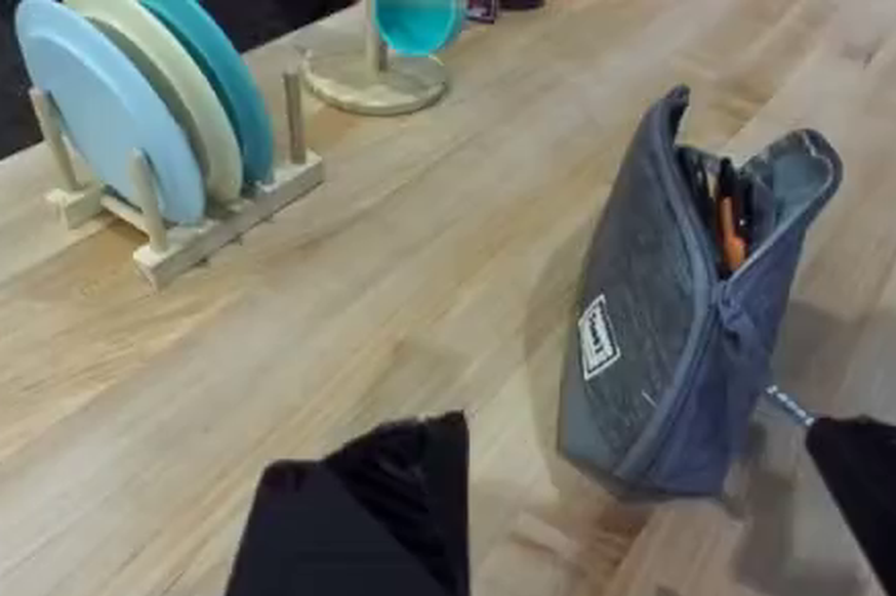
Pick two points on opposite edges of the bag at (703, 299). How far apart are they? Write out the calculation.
Physical size ≈ 9.4 cm
Endpoints: (582, 279), (784, 313)
Apparent size = √((784 − 582)² + (313 − 279)²) = 205 px
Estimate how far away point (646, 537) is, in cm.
32.1
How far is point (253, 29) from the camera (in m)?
2.115
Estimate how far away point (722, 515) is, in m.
0.333
